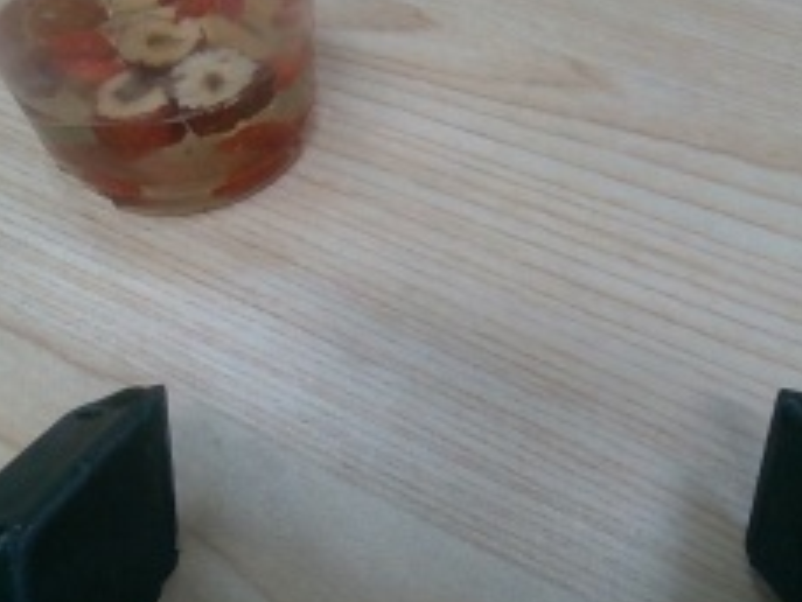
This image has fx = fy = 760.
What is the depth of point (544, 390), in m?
0.113
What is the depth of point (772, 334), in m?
0.118
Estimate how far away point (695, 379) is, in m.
0.114
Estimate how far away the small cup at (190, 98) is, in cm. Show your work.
Physical span ≈ 4.5 cm
Edges: (15, 98), (313, 98)
Span in the image = 313 - 15 = 298 px
Depth = focal length * physical span / span in the image = 760 * 4.5 / 298 = 11.5 cm
